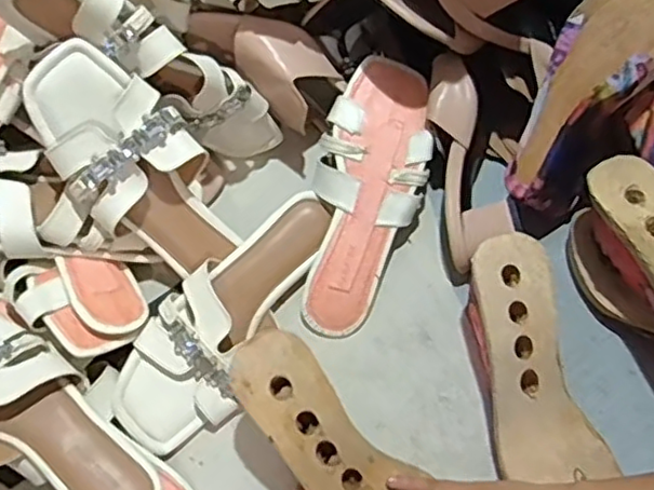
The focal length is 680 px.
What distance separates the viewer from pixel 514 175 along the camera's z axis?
0.556m

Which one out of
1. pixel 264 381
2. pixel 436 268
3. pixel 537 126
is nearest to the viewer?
pixel 264 381

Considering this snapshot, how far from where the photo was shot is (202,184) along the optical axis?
0.642 metres

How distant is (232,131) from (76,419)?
0.274 meters

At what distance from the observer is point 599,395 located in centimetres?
56.0

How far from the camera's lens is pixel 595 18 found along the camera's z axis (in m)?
0.505

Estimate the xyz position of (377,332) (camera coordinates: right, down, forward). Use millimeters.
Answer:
(45, 75, 585)

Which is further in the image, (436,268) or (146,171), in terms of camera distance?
(436,268)

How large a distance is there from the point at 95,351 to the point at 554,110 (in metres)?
0.409

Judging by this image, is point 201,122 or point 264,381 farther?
point 201,122

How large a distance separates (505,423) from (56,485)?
335mm

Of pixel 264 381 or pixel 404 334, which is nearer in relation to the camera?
pixel 264 381

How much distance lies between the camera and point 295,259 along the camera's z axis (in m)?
0.612

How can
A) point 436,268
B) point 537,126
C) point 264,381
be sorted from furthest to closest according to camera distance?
point 436,268, point 537,126, point 264,381

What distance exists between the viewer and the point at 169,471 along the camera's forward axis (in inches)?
21.60

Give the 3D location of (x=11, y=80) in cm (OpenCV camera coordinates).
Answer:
(-25.8, -13.6, 57.5)

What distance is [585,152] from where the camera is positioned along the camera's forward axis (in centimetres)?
54.4

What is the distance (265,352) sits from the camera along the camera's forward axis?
49.5 centimetres

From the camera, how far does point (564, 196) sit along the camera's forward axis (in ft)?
1.996

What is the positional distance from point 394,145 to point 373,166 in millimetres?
27

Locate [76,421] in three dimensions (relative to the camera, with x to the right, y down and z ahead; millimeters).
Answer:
(-189, 134, 538)

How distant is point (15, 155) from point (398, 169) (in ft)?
1.036

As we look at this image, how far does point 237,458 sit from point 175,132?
0.871ft
